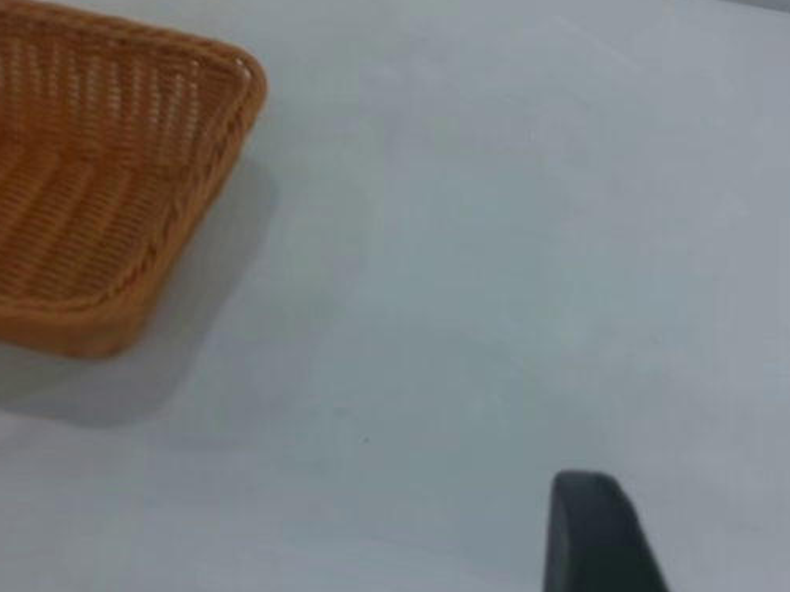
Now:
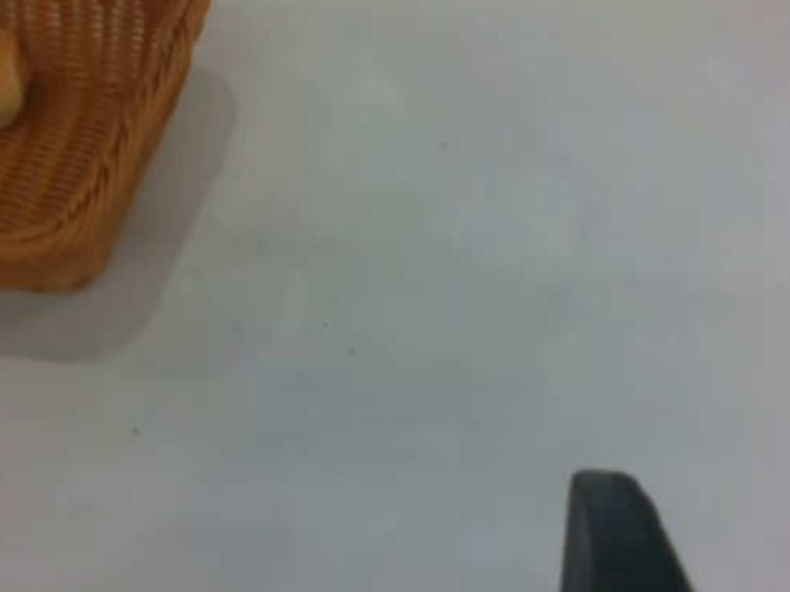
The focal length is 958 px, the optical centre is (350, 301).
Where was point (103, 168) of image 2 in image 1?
[152, 246]
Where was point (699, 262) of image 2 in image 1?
[713, 385]
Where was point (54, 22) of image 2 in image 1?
[113, 105]
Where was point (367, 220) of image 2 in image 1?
[393, 315]
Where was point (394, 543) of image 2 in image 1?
out of view
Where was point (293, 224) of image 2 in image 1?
[321, 313]
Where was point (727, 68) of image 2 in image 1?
[749, 200]
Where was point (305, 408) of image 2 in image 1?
[320, 494]
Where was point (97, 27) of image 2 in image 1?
[153, 113]
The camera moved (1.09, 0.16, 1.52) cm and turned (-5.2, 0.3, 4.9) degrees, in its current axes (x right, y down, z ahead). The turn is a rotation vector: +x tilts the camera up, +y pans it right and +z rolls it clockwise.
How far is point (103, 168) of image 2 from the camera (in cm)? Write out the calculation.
Match in image 1: (152, 246)
Lens distortion: small
Without the rotation = (152, 246) rotated by (5.2, -0.3, -4.9) degrees = (137, 176)
Shift in x = 137 - 103 = 34 px
Pixels from centre = 137 - 350 = -213 px
Depth = (focal length * move right - pixels from centre * move ahead) / shift = (958 * 1.09 - (-213) * 1.52) / 34 = (1044.22 - (-323.76)) / 34 = 1367.98 / 34 = 40.2 cm
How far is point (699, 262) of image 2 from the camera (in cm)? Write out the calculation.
Match in image 1: (713, 385)
Lens distortion: small
Without the rotation = (713, 385) rotated by (5.2, -0.3, -4.9) degrees = (709, 267)
Shift in x = 709 - 699 = 10 px
Pixels from centre = 709 - 350 = 359 px
Depth = (focal length * move right - pixels from centre * move ahead) / shift = (958 * 1.09 - 359 * 1.52) / 10 = (1044.22 - 545.68) / 10 = 498.54 / 10 = 49.9 cm
